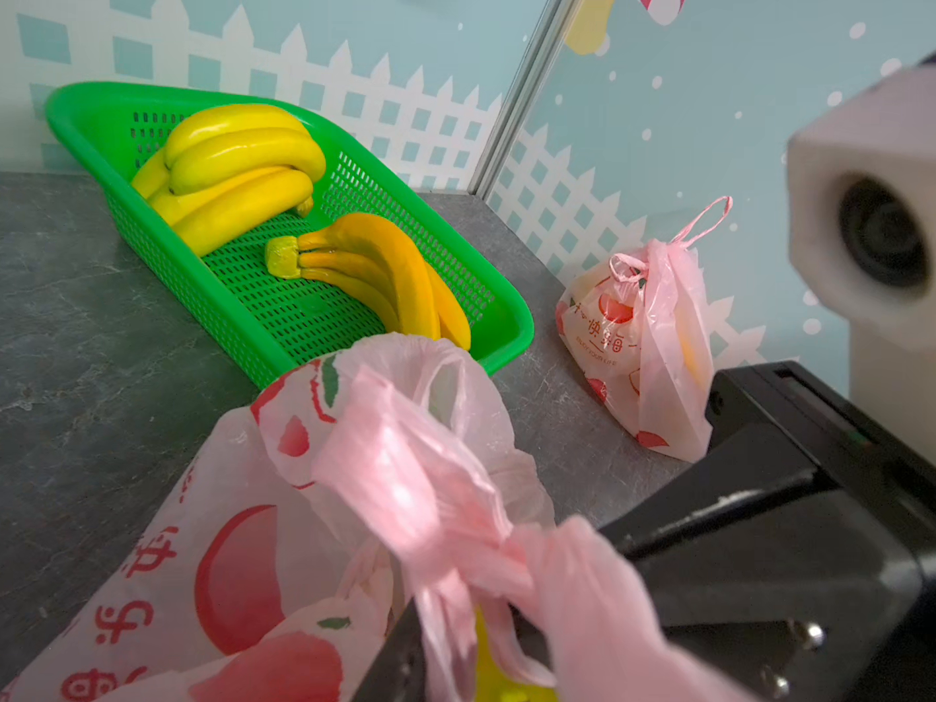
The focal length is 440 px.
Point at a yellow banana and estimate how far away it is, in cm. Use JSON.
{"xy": [247, 150], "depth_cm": 38.8}
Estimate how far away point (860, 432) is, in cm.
11.6
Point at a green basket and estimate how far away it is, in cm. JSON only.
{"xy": [313, 323], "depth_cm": 43.4}
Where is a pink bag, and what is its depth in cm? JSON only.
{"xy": [635, 331], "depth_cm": 53.1}
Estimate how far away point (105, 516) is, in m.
0.262
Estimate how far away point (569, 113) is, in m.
0.755
